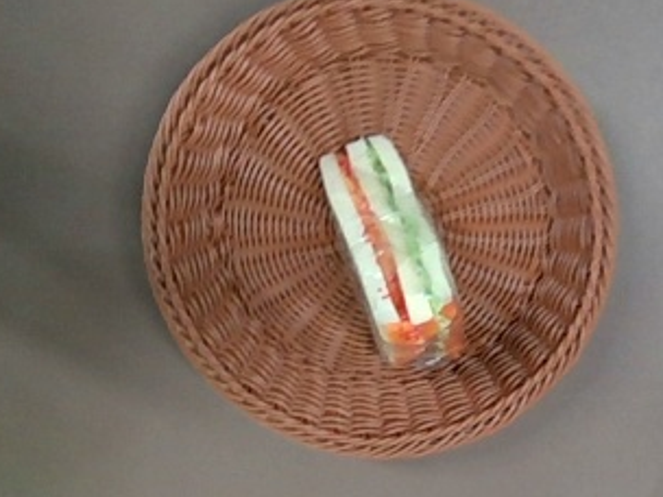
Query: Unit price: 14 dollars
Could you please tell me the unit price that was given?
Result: The unit price given is 14 dollars.
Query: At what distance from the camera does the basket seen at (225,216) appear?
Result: Its depth is about 58.2cm.
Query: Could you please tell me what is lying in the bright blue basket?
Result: The basket is actually brown, and it holds what looks like a wrapped sandwich.
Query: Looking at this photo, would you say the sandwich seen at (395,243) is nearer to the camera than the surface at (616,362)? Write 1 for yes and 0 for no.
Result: 1
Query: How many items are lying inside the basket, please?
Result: Just one item
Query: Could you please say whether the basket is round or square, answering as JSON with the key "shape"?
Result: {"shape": "round"}
